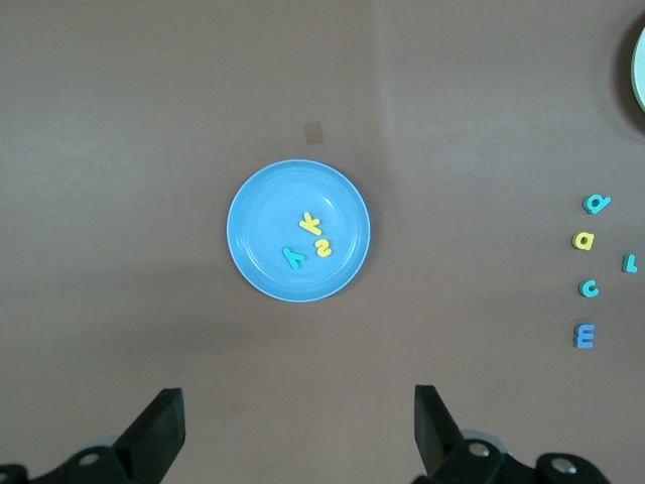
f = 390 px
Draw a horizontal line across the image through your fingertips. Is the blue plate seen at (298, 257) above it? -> Yes.
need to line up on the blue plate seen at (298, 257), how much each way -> You'd go 2.9 cm left and 1.1 cm up.
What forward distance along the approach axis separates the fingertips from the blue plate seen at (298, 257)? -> 39.8 cm.
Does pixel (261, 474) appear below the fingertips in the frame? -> Yes.
